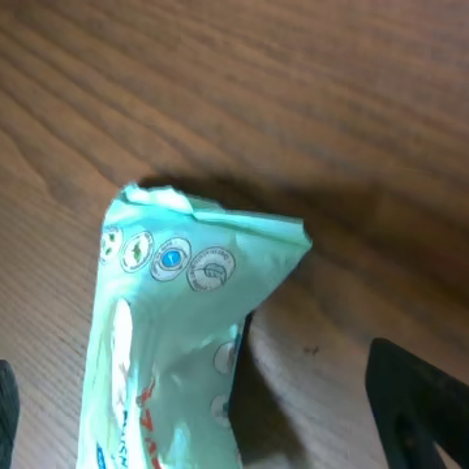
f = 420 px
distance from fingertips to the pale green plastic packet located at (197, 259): 3 centimeters
